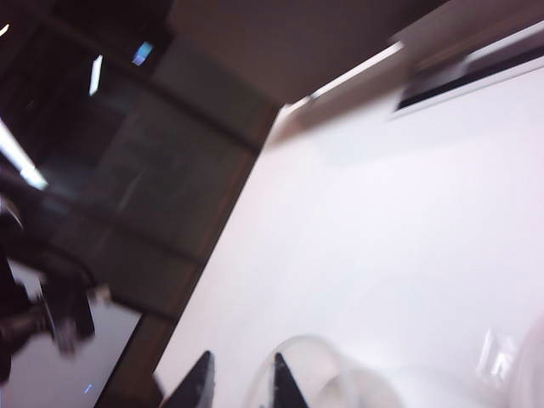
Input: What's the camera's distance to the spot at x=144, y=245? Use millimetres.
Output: 2735mm.
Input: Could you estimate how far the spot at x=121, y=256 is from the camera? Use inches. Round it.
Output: 105in.
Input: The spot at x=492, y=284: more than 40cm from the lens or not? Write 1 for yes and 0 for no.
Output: 0
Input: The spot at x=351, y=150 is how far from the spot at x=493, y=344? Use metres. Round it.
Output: 0.38m.
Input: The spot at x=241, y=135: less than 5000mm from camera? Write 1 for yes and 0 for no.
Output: 1
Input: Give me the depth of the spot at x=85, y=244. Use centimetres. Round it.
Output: 258cm.
